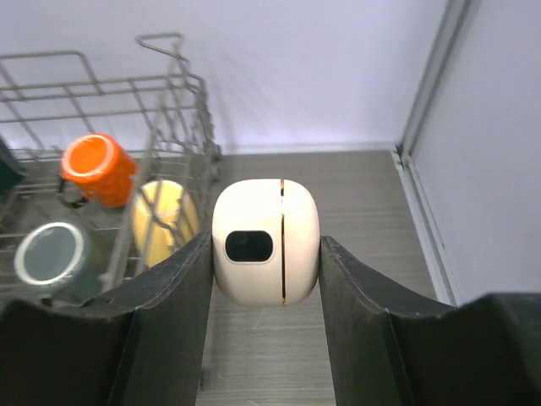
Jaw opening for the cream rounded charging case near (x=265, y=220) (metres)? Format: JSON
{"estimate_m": 0.042}
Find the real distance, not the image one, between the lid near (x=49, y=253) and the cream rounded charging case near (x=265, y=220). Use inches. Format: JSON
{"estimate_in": 12.9}
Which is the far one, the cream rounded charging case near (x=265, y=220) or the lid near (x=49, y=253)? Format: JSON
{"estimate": "lid"}
